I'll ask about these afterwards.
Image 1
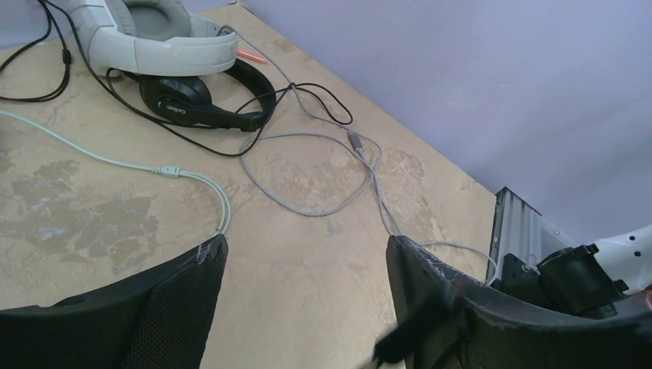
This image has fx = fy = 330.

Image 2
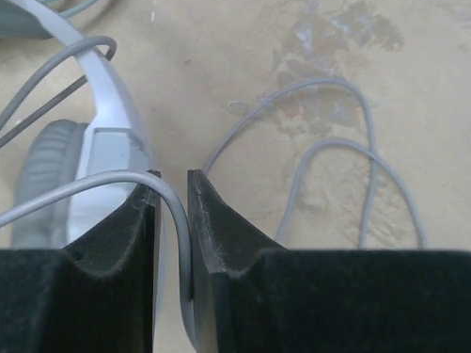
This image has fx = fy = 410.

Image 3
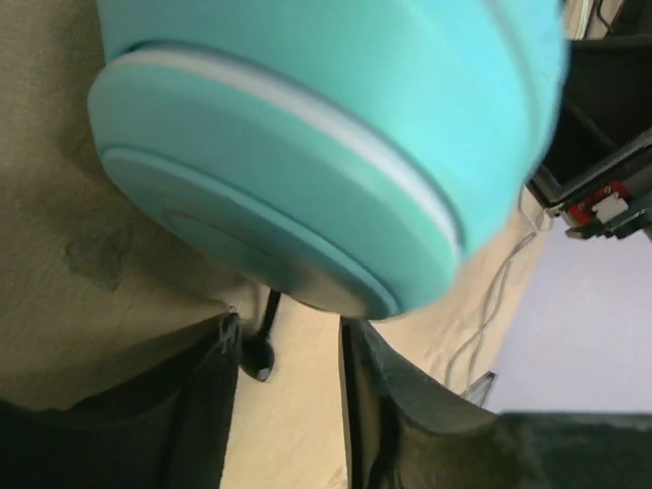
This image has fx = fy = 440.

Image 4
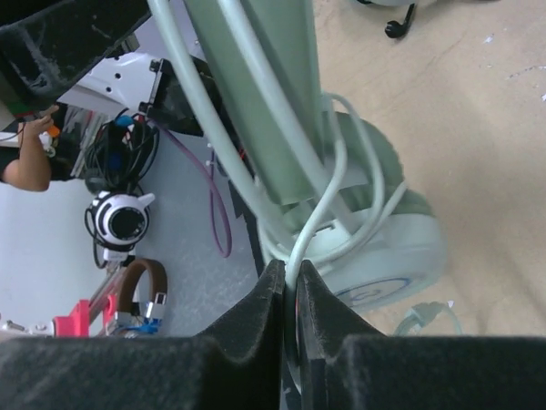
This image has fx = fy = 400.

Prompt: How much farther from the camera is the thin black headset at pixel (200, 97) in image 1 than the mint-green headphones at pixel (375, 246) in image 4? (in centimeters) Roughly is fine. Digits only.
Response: 24

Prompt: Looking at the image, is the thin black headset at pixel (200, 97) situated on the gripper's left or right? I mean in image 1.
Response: left

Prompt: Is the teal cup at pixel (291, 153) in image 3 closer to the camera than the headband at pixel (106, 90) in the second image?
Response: Yes

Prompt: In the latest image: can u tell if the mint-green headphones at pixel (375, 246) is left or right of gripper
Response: right

